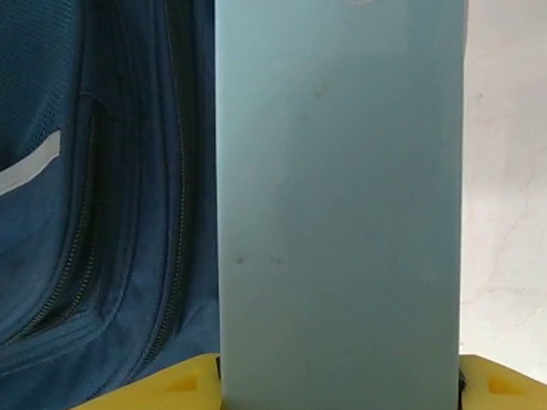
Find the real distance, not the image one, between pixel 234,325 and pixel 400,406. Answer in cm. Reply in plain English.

roughly 2.4 centimetres

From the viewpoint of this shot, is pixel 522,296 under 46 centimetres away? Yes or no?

Yes

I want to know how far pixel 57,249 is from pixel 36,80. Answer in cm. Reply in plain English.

approx 7.1 centimetres

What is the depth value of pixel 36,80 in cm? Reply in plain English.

About 22.8 centimetres from the camera.

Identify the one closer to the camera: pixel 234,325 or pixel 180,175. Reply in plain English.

The nearer one is pixel 234,325.

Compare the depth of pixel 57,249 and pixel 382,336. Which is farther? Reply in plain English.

Pixel 57,249 is more distant.

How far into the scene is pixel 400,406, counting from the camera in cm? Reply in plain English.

I'd say 7.3 centimetres.

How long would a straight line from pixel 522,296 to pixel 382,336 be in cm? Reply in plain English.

17.8 centimetres

